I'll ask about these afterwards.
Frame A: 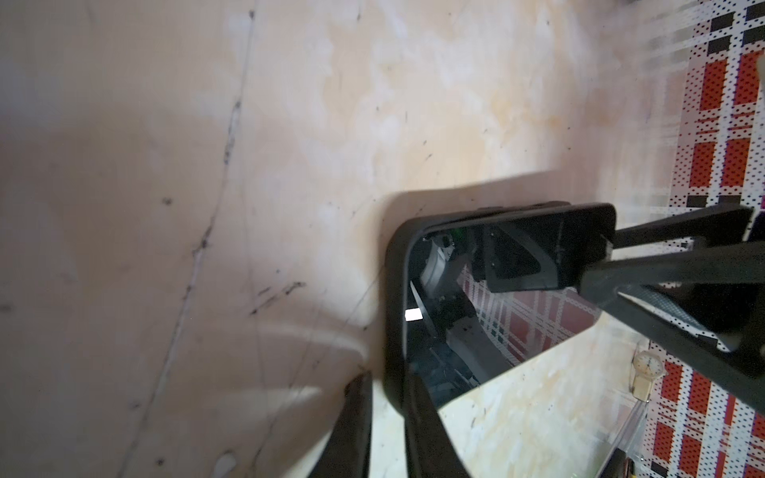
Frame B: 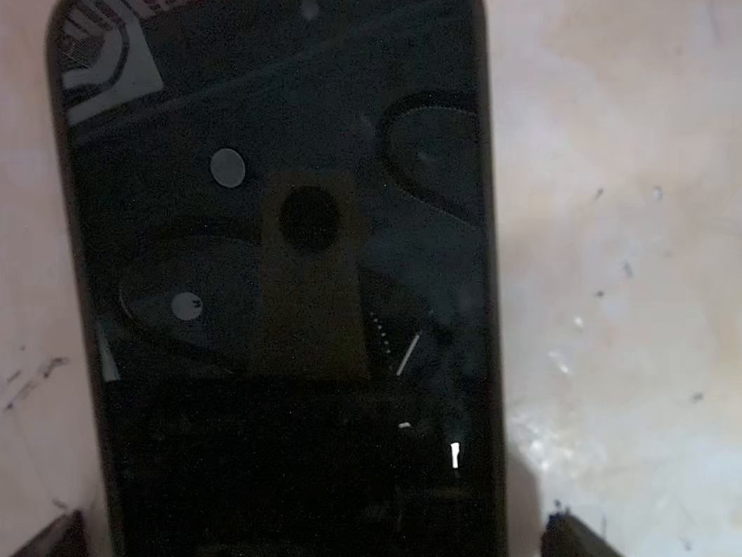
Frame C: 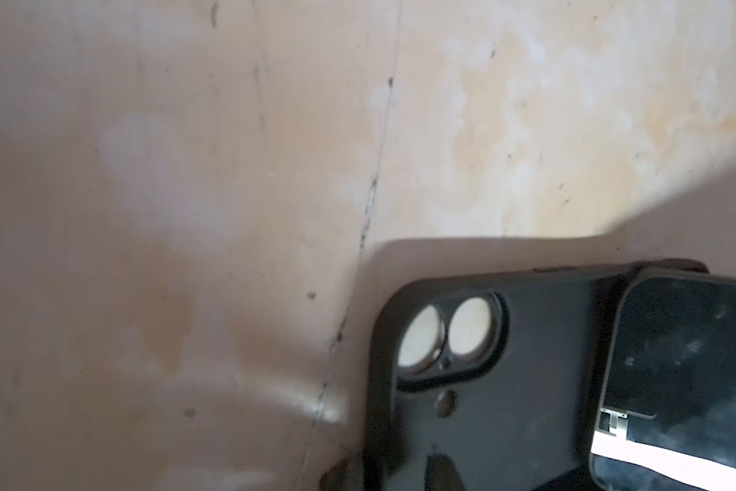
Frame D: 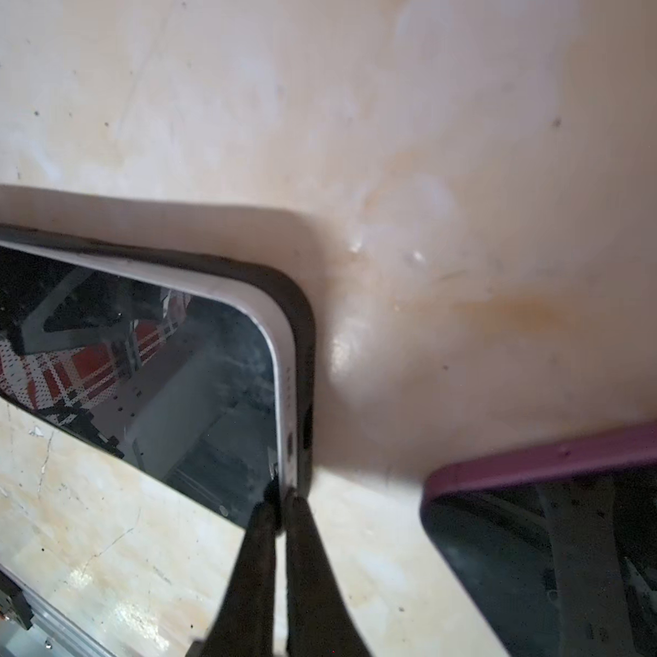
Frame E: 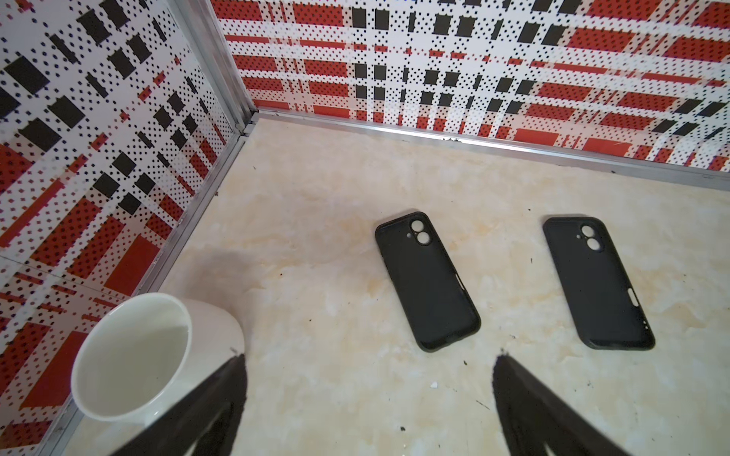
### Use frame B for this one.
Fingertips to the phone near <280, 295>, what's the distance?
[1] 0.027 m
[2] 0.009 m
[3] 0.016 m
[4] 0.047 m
4

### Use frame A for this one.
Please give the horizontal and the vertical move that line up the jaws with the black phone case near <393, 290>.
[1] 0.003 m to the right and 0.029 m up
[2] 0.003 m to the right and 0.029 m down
1

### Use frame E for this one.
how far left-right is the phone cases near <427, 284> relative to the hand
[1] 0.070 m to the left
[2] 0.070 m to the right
2

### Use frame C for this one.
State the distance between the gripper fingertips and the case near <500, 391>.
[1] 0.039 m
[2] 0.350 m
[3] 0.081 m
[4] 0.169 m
1

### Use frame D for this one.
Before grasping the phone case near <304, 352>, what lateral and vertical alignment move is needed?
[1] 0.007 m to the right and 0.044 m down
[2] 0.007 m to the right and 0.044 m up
2

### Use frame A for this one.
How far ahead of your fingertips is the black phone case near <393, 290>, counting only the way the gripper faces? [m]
0.016 m.

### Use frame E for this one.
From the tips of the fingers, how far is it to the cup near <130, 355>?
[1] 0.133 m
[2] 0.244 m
2

